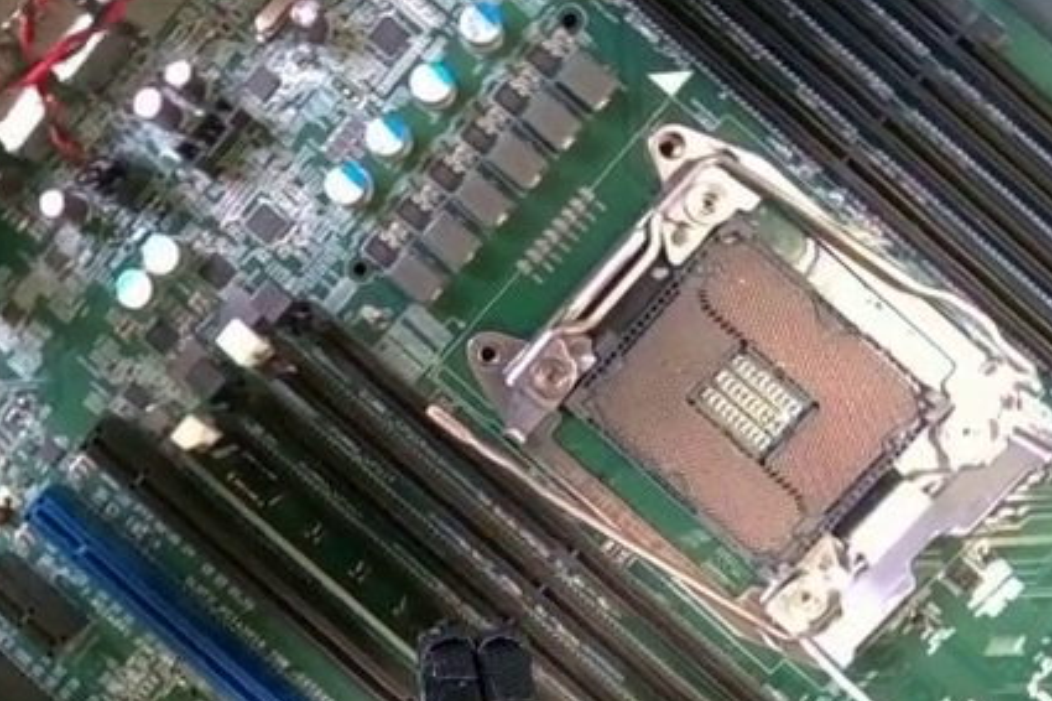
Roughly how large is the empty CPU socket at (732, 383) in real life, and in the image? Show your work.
Actual size ≈ 5.9 cm
Opposite edges: (646, 306), (861, 497)
Size in pixels = √((861 − 646)² + (497 − 306)²) = 288 px
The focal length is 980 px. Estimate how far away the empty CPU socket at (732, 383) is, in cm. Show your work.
Depth = focal length × actual size ÷ size in pixels = 980 × 5.9 ÷ 288 = 20.1 cm
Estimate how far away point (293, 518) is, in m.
0.20
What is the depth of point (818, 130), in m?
0.19
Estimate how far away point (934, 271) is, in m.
0.20
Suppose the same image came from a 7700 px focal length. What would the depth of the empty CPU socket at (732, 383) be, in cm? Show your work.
Depth = focal length × actual size ÷ size in pixels = 7700 × 5.9 ÷ 288 = 157.7 cm
